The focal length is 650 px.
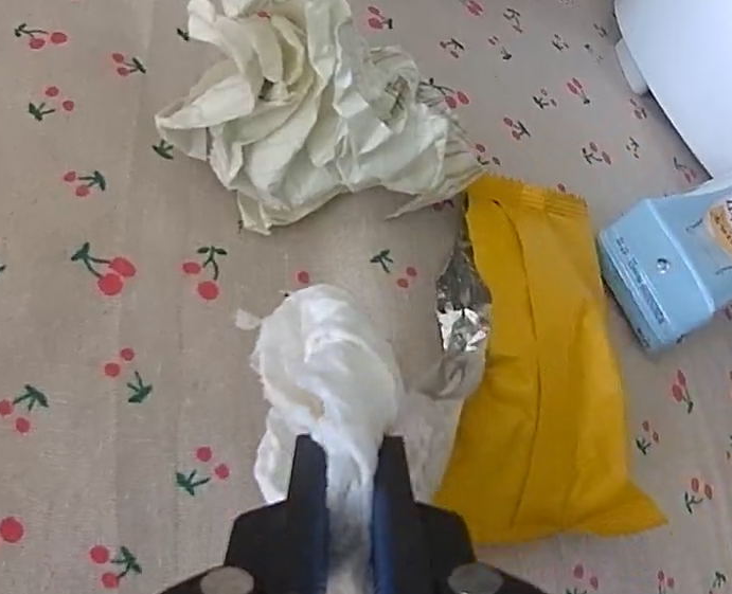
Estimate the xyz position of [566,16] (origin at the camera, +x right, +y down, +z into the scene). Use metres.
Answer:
(0.111, -0.155, 0.325)

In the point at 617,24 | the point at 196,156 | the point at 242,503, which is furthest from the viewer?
the point at 617,24

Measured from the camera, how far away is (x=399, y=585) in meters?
0.077

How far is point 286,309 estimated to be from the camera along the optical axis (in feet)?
0.490

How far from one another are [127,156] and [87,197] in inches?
0.74

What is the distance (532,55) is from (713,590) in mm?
243

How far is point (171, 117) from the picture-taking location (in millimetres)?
166

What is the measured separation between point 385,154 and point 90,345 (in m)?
0.091

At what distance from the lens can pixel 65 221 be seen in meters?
0.163

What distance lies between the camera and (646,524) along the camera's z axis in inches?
6.93

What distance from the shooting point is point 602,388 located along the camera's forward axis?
179 millimetres

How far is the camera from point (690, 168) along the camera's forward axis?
31.3cm

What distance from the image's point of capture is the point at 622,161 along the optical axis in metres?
0.280

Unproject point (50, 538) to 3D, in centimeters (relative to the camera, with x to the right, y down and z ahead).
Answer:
(-7.2, 5.6, 13.0)

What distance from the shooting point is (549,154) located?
0.255 metres

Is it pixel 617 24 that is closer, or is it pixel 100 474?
pixel 100 474

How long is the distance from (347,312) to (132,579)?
0.265 ft

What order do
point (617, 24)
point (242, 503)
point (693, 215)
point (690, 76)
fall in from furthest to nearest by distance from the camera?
1. point (617, 24)
2. point (690, 76)
3. point (693, 215)
4. point (242, 503)

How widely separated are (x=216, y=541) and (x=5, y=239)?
9.5cm

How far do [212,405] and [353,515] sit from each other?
60 mm

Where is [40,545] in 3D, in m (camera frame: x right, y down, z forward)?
(-0.074, 0.057, 0.128)

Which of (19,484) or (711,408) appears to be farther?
(711,408)

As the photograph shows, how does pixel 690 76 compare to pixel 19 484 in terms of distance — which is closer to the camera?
pixel 19 484
